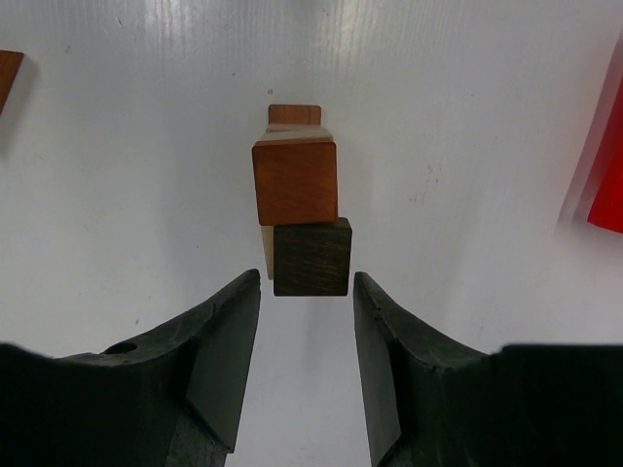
[INFO] camera range gap the surface at <48, 116> over the dark brown block at <311, 257>: 0.073 m
[INFO] the red-brown block at <294, 181> depth: 0.137 m
[INFO] greater camera distance (the surface at <166, 82>, the surface at <410, 204>): the surface at <410, 204>
[INFO] the surface at <127, 138> distance from viewpoint: 0.227 m
